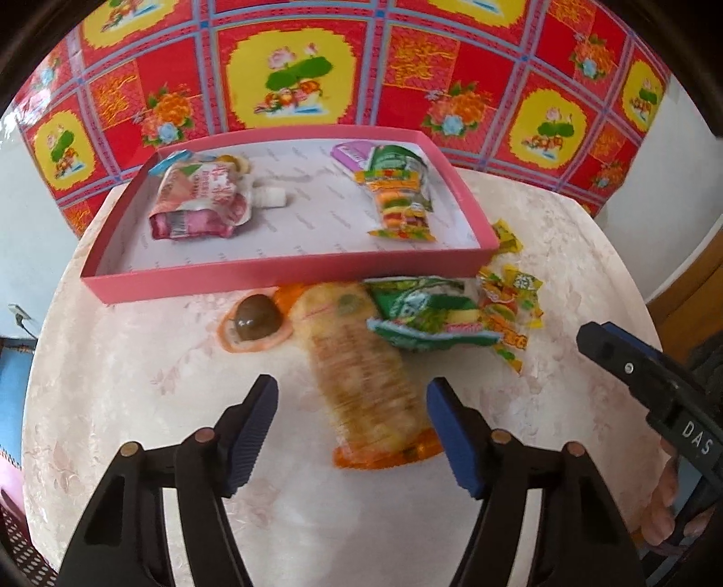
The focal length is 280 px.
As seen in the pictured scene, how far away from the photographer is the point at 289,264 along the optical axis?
14.0 centimetres

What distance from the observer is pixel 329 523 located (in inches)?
3.98

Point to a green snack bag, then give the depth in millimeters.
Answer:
[425, 316], 118 millimeters

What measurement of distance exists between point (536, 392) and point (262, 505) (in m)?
0.17

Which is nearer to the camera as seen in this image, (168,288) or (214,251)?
(168,288)

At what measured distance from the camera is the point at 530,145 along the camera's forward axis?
23.7cm

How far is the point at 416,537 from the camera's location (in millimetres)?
98

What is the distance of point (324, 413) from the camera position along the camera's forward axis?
5.10 inches

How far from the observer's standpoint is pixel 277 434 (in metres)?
0.12

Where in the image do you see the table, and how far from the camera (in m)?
[136, 384], 0.122 m

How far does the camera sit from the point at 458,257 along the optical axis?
157 millimetres

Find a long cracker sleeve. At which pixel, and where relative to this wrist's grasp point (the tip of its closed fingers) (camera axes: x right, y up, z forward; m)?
[362,366], offset (0.006, 0.009, -0.009)

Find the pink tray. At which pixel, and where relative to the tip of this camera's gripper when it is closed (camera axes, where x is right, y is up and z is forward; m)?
(289, 276), offset (-0.033, 0.052, 0.019)

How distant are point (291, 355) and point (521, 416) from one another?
140 millimetres

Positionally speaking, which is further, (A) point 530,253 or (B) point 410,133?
(B) point 410,133

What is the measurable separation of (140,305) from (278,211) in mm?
122

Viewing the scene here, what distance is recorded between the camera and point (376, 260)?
14.7cm

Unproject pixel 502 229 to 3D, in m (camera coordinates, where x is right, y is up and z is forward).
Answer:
(0.122, 0.063, 0.192)

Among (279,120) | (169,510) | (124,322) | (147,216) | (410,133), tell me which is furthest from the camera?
(410,133)

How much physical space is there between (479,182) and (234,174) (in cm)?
24.4

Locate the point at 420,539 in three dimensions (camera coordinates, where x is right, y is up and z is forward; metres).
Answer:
(0.035, -0.115, 0.098)
